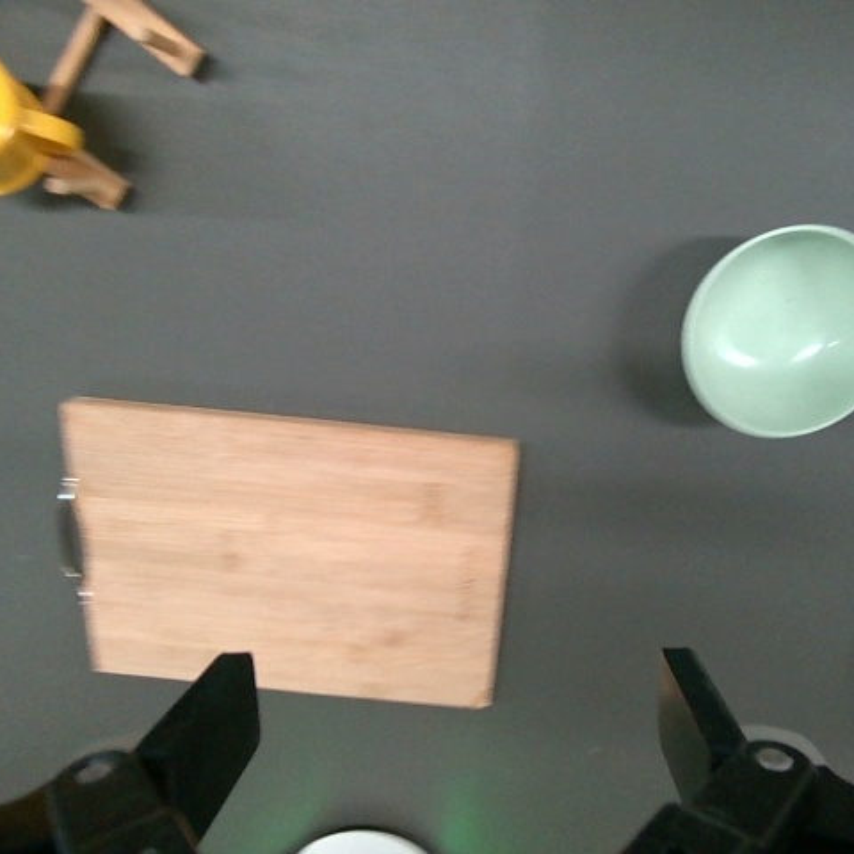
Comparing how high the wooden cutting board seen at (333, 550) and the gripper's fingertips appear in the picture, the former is higher.
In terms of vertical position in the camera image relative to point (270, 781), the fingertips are further up.
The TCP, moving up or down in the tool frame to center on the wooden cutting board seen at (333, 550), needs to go 5.9 centimetres down.
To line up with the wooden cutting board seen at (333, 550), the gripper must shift left.
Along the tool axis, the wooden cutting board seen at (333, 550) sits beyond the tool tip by 36.3 centimetres.
